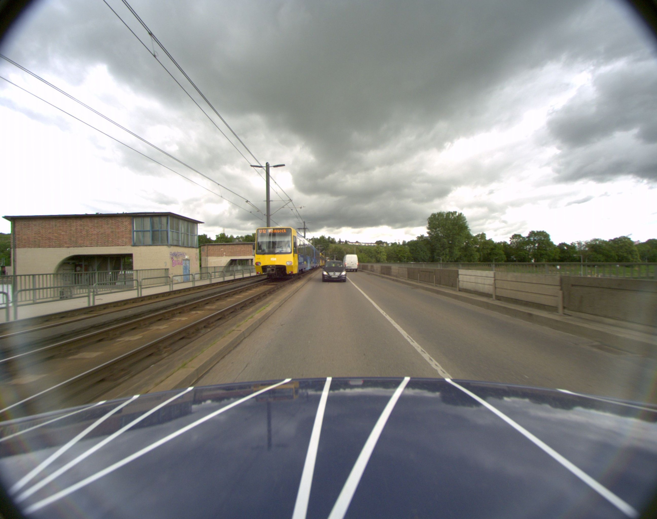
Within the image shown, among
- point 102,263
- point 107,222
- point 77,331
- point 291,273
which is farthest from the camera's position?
point 102,263

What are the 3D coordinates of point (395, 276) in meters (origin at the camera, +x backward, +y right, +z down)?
(-18.81, 5.35, 1.15)

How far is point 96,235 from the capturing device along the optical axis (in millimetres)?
17468

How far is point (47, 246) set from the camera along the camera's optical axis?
57.5 feet

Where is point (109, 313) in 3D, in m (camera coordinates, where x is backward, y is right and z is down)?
(-7.69, -7.33, 1.70)

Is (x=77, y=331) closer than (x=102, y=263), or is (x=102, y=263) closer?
(x=77, y=331)

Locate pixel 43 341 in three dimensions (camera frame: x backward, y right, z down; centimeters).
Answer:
(-421, -523, 144)

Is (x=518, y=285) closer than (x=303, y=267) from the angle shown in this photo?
Yes

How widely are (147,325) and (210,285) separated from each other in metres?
12.7

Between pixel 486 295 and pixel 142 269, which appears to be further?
pixel 142 269

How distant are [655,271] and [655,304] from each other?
193 centimetres

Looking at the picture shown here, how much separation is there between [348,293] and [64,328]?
30.9 ft

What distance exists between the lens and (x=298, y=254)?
15.5 metres

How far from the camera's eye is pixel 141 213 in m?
17.1

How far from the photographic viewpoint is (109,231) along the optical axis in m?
17.4

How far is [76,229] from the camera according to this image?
688 inches

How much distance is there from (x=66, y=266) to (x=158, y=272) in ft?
27.2

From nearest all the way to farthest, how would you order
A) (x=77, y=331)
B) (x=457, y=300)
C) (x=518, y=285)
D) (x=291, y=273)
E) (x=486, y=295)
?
(x=77, y=331) → (x=518, y=285) → (x=486, y=295) → (x=457, y=300) → (x=291, y=273)

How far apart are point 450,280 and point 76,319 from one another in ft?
44.1

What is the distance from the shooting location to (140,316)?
6.03 metres

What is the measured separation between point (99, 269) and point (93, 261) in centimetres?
83

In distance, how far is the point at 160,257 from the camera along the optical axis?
57.1 ft

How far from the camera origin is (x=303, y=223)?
154 ft
